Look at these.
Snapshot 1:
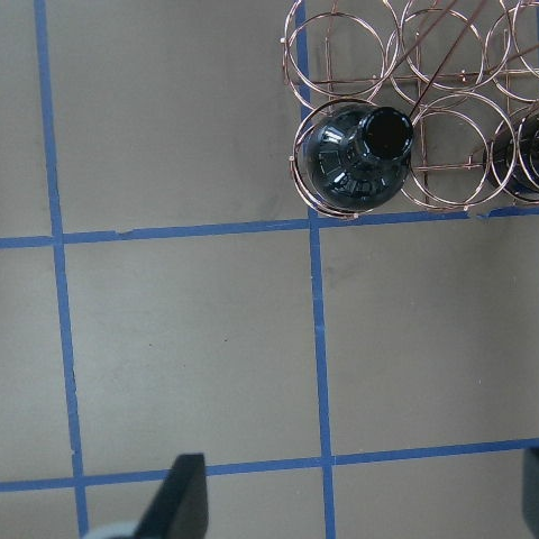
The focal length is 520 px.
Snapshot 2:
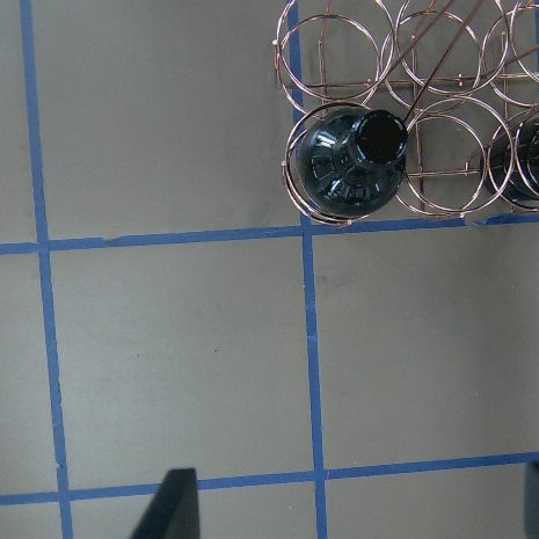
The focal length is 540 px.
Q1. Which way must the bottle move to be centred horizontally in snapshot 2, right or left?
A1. left

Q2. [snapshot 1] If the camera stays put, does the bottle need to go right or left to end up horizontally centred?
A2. left

